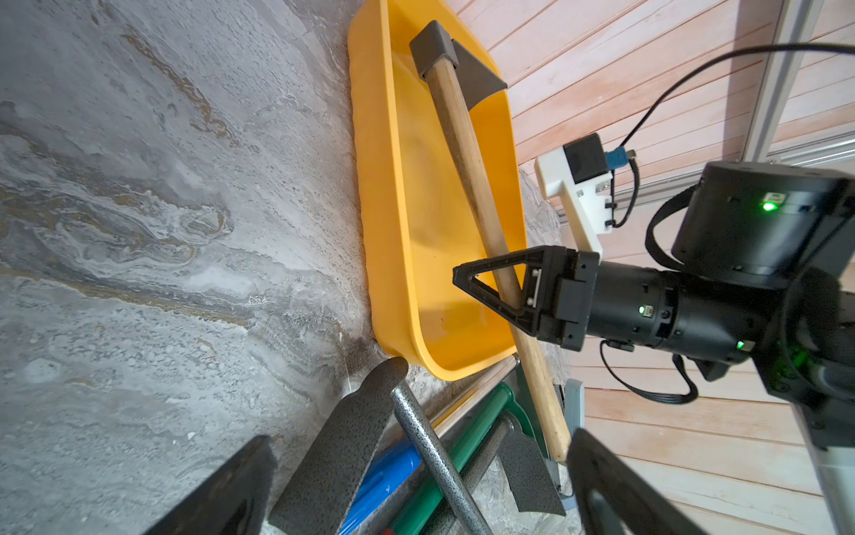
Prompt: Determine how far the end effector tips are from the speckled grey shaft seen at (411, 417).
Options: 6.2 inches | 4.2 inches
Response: 6.2 inches

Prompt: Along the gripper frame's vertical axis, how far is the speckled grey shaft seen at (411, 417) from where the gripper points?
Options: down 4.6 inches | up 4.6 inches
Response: down 4.6 inches

